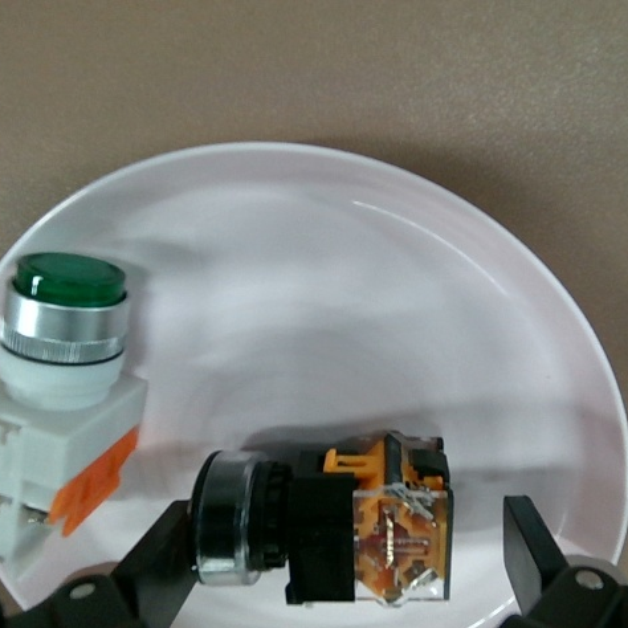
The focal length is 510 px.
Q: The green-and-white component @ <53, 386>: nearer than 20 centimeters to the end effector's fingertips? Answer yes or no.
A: Yes.
